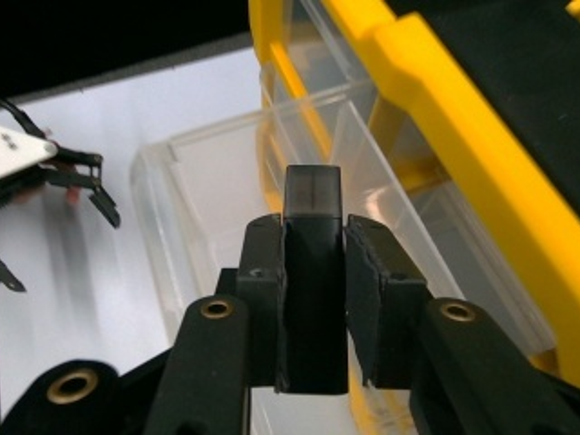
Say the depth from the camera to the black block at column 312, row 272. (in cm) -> 8.9 cm.
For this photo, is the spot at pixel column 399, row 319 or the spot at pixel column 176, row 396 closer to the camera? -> The spot at pixel column 176, row 396.
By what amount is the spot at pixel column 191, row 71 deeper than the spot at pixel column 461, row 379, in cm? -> 49.5 cm.
